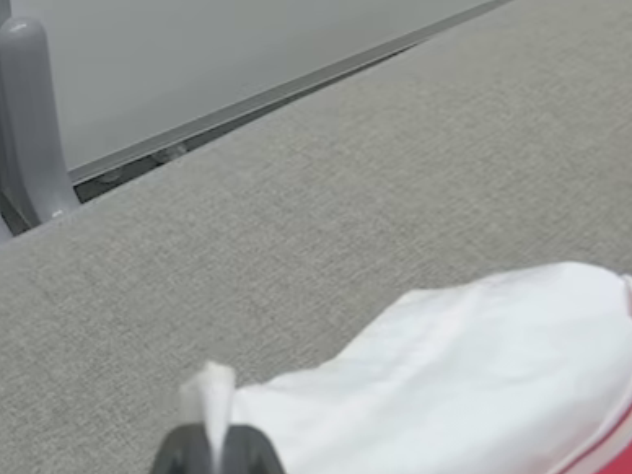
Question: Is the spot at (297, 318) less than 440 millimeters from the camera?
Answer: Yes

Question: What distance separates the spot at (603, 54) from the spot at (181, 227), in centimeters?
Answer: 24.6 centimeters

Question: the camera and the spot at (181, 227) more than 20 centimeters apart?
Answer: Yes

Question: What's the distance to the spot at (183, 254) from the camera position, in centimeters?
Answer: 29.0 centimeters

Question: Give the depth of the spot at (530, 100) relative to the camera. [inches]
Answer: 15.5 inches

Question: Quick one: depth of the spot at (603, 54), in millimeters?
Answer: 433 millimeters

